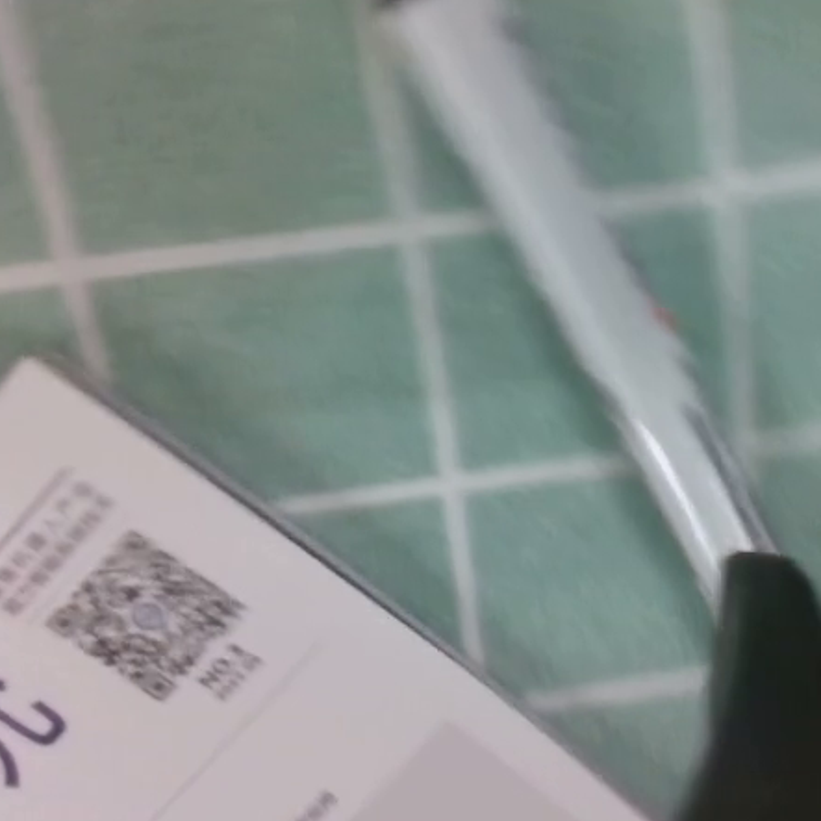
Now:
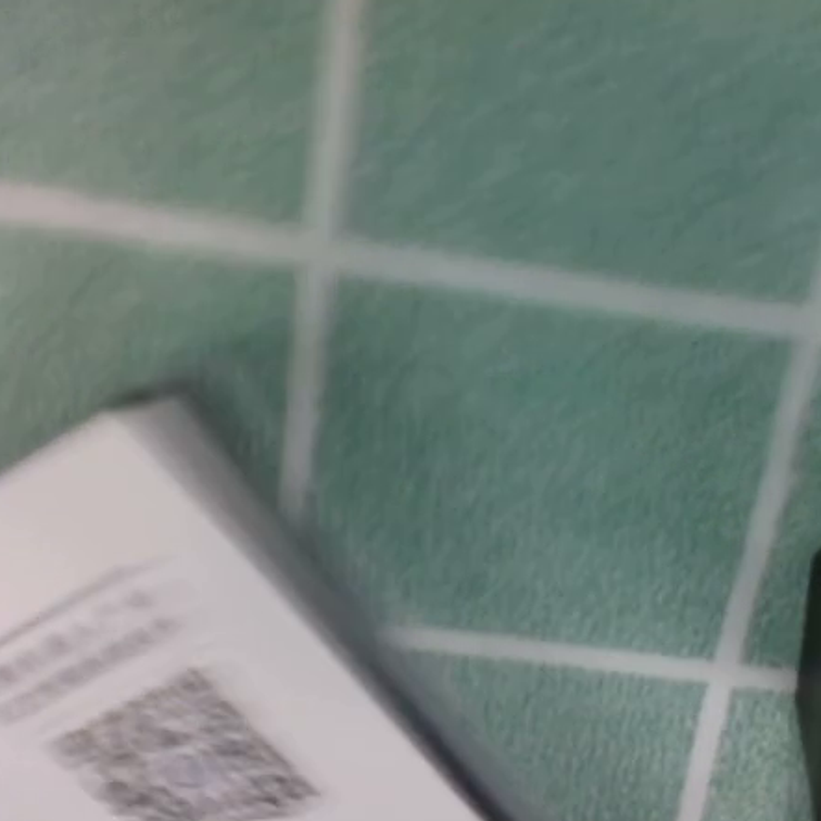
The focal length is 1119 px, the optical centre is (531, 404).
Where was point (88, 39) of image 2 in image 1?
out of view
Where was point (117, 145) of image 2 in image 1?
out of view
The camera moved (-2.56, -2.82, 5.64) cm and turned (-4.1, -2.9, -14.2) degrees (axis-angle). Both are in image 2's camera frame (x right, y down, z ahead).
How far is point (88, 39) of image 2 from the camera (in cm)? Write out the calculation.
Same point in image 1: out of view, so can't triangulate
Depth by eye ≈ 8.9 cm
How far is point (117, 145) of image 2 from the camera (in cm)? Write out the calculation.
Same point in image 1: out of view, so can't triangulate
Depth by eye ≈ 9.2 cm
